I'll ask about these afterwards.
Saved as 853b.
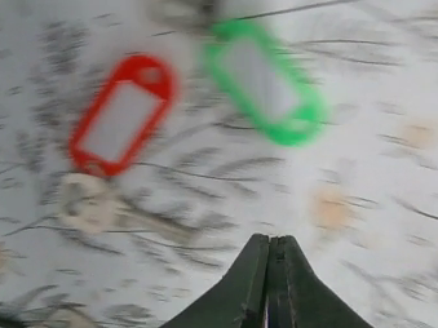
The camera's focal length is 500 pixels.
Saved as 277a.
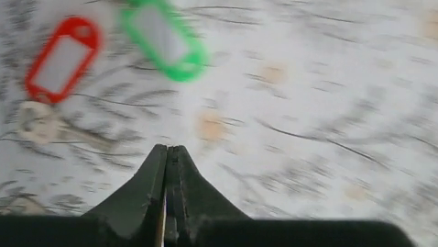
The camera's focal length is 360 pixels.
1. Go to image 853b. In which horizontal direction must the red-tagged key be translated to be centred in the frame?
right
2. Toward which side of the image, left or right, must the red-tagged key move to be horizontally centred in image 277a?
right
